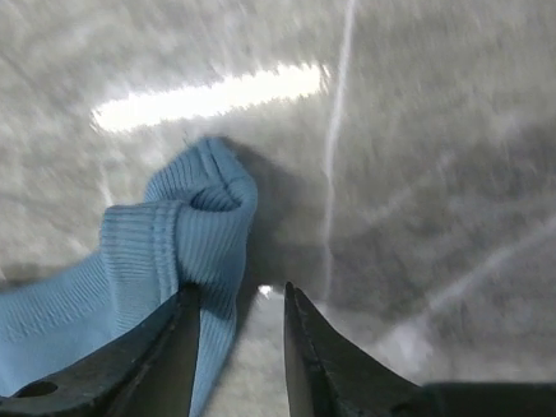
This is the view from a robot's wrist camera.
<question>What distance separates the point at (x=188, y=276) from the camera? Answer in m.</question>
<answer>0.143 meters</answer>
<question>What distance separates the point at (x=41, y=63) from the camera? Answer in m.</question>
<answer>0.160 meters</answer>
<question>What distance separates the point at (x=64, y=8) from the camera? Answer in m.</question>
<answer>0.153 meters</answer>
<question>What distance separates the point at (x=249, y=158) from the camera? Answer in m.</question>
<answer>0.149 meters</answer>
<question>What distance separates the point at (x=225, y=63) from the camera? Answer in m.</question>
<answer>0.143 meters</answer>
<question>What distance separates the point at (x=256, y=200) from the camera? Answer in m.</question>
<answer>0.143 meters</answer>
